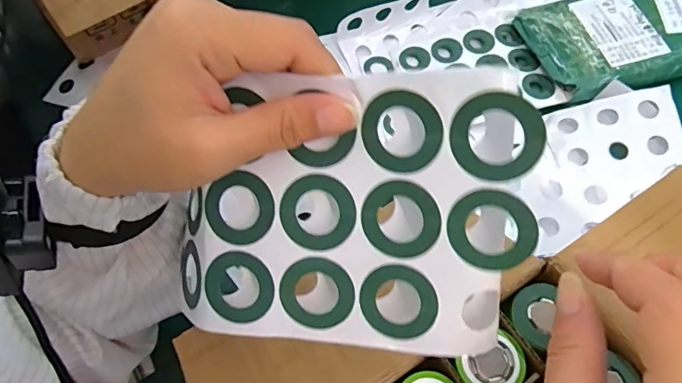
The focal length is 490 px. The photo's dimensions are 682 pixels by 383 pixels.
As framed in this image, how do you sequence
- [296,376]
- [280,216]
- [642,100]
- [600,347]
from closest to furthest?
[600,347] < [280,216] < [296,376] < [642,100]

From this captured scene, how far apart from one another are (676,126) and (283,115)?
40.3 cm

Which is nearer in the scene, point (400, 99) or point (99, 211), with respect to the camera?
point (400, 99)

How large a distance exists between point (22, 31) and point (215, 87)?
51.2 centimetres

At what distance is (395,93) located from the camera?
17.9 centimetres

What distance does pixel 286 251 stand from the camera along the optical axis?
0.21 metres

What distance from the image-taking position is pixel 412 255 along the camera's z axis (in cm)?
19.5

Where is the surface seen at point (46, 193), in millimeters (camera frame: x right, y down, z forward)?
(-123, 1, 207)

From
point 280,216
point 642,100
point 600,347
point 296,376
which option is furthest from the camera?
point 642,100

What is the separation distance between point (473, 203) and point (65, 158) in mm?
165

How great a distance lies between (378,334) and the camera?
8.04 inches

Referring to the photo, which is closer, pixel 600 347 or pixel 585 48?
pixel 600 347

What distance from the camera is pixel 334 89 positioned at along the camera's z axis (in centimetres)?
18.6

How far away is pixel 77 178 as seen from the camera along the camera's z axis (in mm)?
201

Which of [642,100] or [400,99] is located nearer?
[400,99]

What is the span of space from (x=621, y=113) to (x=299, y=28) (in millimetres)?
384

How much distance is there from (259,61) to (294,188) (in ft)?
0.17

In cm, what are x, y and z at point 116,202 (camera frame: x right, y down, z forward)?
(-9.5, 0.5, 21.0)

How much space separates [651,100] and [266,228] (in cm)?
40.3

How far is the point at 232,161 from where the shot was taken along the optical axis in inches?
7.34

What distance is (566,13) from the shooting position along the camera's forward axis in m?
0.51

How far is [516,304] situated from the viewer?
0.25m

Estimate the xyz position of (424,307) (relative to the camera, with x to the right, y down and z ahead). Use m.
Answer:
(0.033, 0.046, 0.197)
